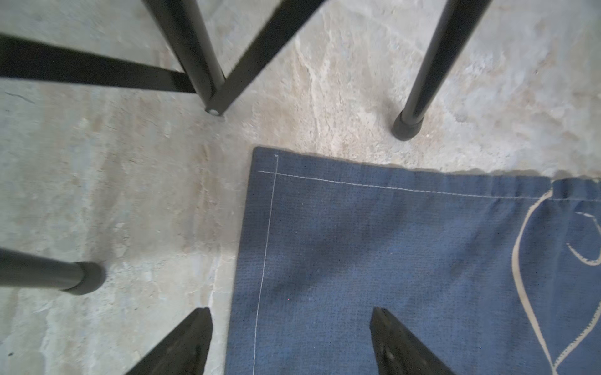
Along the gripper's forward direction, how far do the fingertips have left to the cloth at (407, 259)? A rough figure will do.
The cloth at (407, 259) lies ahead of the gripper tips, along the gripper axis, by 6 cm.

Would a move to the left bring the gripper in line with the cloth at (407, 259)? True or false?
False.

